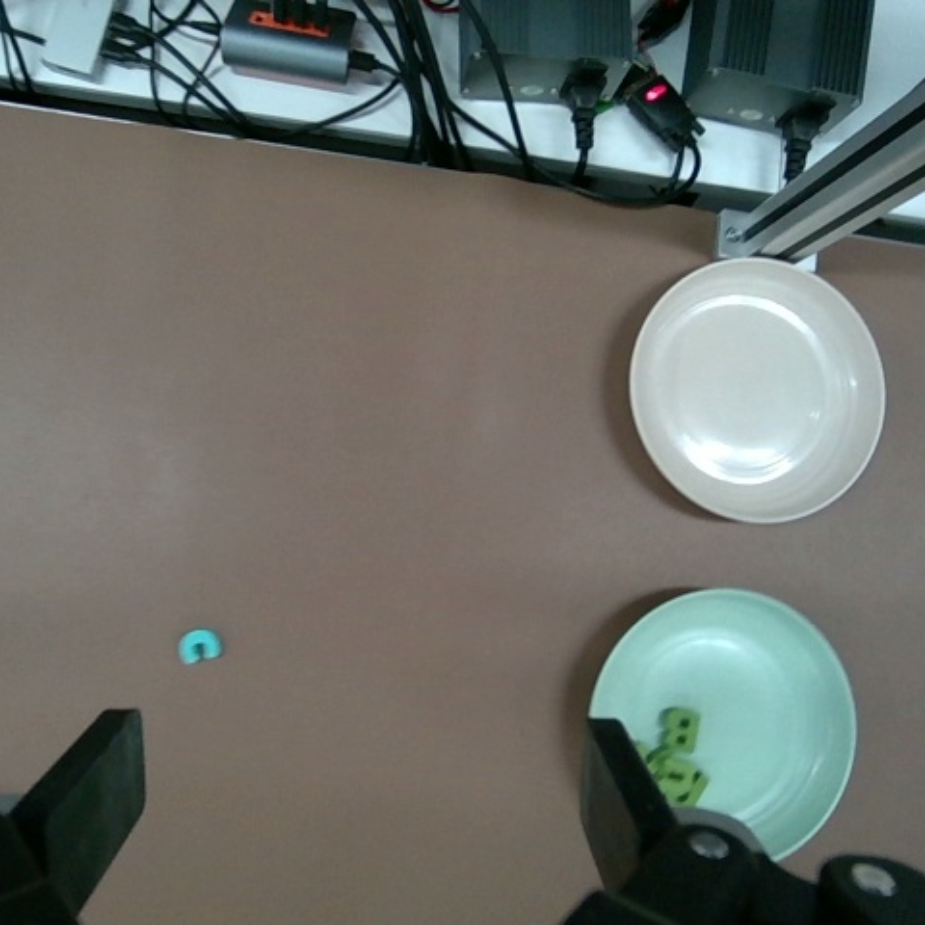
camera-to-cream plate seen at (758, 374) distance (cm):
57.1
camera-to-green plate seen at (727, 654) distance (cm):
55.1
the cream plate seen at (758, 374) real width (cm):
19.7
